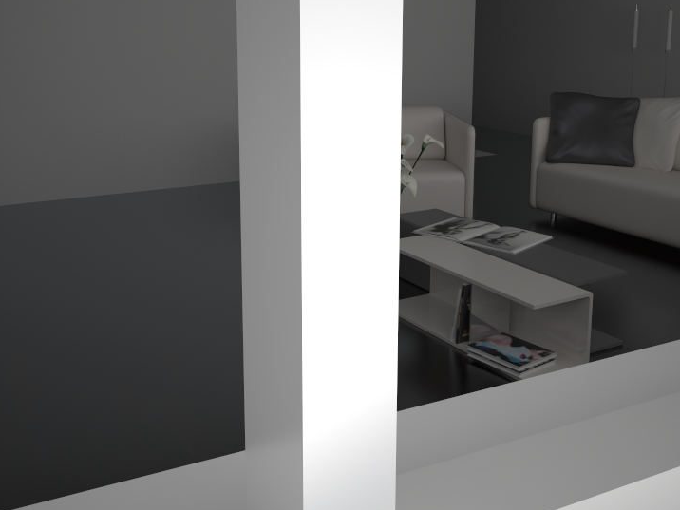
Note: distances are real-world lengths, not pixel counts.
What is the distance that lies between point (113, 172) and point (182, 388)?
348 cm

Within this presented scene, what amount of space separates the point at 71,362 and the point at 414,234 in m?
1.75

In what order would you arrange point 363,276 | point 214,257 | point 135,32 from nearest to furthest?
point 363,276
point 214,257
point 135,32

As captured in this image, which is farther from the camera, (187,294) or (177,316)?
(187,294)

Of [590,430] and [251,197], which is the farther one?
[590,430]

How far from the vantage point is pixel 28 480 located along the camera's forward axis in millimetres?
2522

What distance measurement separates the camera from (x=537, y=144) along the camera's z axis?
5.48 meters

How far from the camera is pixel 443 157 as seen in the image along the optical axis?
5656 millimetres

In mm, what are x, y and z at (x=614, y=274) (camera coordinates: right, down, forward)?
(1098, 74, 3433)

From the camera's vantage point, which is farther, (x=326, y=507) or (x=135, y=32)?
(x=135, y=32)

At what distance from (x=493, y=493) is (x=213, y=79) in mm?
5934

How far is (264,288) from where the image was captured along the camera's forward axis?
2.12 feet

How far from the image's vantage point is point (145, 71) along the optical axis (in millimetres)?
6125

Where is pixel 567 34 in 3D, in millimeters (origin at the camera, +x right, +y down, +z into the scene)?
(2309, -2234, 8407)

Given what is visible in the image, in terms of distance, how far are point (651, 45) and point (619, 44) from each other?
0.37m

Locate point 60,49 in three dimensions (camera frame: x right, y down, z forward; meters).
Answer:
(-2.00, -1.46, 5.78)

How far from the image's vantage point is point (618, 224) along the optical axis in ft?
16.4

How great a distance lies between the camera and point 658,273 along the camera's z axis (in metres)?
4.47

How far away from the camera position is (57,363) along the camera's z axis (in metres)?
3.31

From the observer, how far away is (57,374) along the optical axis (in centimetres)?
321

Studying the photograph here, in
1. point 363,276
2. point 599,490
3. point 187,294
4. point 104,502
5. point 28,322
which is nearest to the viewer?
point 363,276

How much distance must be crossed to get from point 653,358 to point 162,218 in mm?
4605

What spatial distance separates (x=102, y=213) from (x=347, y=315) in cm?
533
